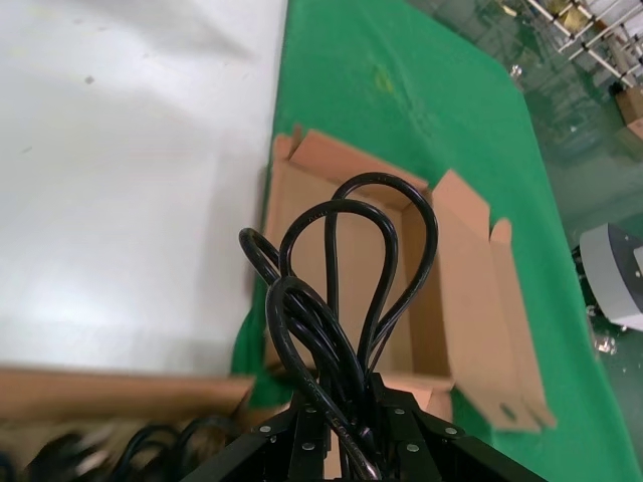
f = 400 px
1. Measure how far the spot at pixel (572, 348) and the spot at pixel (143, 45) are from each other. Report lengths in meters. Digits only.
0.71
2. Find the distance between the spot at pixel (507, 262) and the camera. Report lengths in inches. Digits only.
24
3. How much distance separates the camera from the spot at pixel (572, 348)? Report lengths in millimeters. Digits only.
593
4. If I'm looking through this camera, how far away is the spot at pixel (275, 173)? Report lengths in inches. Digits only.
16
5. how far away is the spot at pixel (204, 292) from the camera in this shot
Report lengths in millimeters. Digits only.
356
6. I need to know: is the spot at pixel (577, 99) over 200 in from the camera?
no
